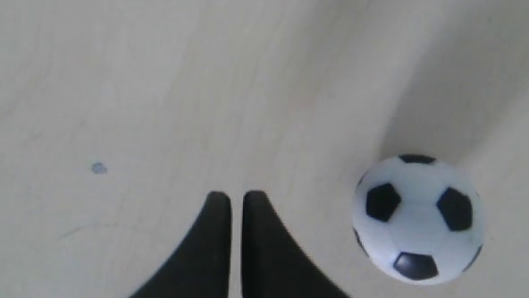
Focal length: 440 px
Seen from the gripper's frame, the fingertips reach the soccer ball at pixel (416, 213) by moving 4.5 centimeters right, 0.7 centimeters up and 0.6 centimeters back.
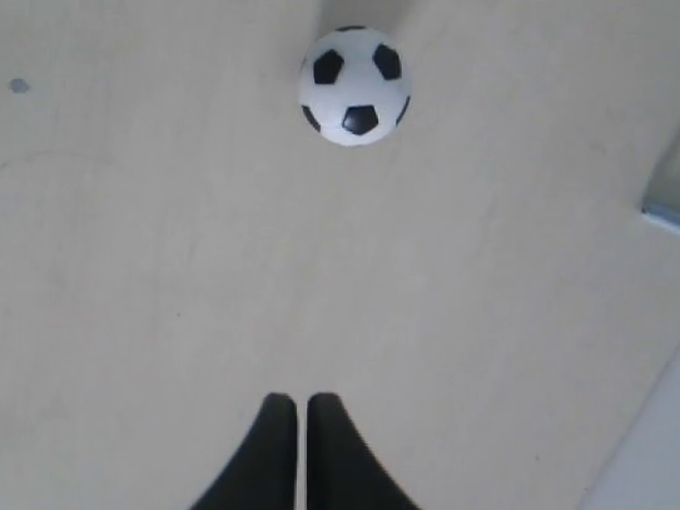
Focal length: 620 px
Seen from the gripper's frame, the fingertips reach the soccer ball at pixel (355, 80) by moving 1.4 centimeters right, 6.2 centimeters up and 8.6 centimeters forward.
